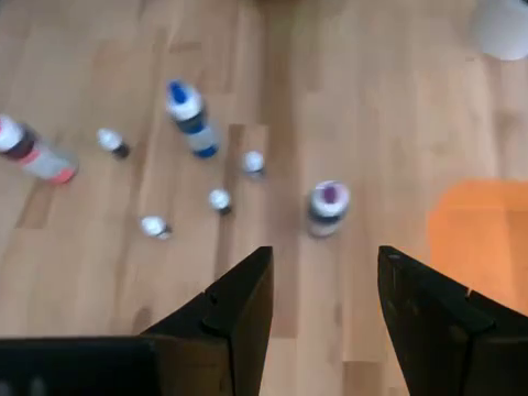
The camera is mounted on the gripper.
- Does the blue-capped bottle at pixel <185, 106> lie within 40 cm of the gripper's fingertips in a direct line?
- Yep.
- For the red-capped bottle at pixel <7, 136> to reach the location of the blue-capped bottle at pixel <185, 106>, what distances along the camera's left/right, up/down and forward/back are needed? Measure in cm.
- Right by 15.0 cm, up by 2.9 cm, forward by 1.1 cm.
